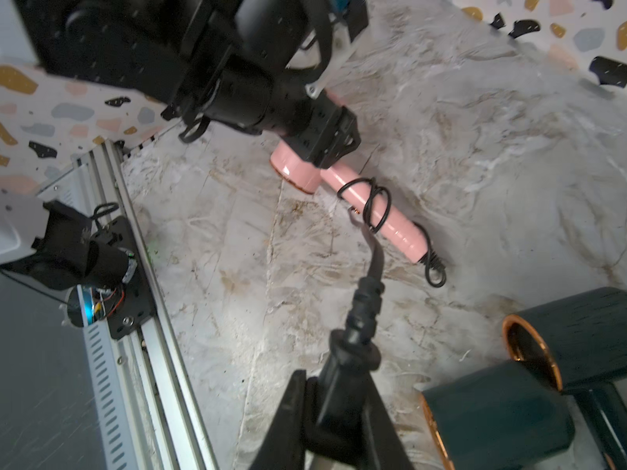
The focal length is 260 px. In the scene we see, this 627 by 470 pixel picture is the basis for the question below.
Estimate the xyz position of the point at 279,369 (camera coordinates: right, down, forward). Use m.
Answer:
(-0.042, 0.161, 0.343)

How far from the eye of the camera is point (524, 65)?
410 millimetres

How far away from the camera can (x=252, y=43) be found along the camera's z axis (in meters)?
0.179

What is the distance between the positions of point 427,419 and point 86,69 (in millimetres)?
398

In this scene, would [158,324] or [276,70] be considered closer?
[276,70]

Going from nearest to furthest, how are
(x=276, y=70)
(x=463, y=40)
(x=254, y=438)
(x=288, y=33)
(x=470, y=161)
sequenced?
(x=288, y=33)
(x=276, y=70)
(x=254, y=438)
(x=470, y=161)
(x=463, y=40)

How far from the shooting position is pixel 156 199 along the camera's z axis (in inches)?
19.93

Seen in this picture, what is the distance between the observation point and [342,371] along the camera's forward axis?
2.87 inches

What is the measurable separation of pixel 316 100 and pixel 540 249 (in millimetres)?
319

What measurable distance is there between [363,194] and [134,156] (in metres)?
0.499

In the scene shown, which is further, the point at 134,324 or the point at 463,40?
the point at 463,40

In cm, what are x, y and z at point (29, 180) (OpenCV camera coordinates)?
(-58.8, -10.5, 59.1)

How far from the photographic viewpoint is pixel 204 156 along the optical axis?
0.516 meters

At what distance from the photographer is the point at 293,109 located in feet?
0.816

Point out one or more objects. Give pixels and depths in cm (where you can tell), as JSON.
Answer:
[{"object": "cord", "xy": [366, 292]}, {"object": "pink hair dryer", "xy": [370, 204], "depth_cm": 32.2}]

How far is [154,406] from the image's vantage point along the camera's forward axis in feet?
1.208

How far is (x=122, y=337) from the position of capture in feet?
1.358

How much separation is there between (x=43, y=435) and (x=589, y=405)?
2.139 feet
